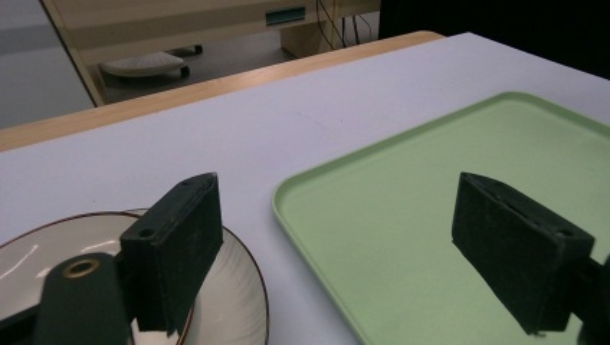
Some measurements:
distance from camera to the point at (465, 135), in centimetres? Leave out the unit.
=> 34.9
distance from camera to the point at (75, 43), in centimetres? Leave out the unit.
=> 111.0
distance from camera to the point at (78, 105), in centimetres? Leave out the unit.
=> 118.4
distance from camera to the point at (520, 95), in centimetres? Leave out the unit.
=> 40.1
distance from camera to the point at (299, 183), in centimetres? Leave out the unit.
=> 28.7
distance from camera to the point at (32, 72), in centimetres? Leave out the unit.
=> 105.4
